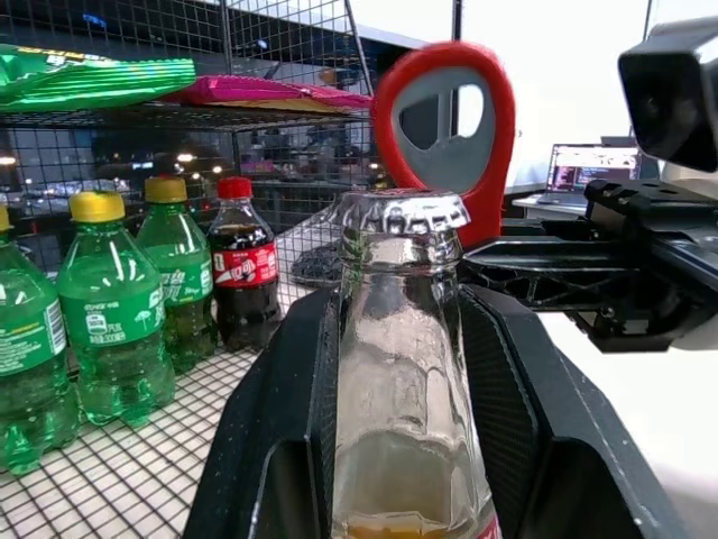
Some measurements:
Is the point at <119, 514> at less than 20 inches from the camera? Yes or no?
Yes.
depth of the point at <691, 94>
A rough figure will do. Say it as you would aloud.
Five inches.
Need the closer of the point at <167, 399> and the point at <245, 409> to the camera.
The point at <245, 409>.
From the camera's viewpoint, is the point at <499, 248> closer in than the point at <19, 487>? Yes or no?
Yes.
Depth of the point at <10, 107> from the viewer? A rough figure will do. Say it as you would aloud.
Six inches.
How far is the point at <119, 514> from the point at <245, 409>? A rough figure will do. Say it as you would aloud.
Nine inches.
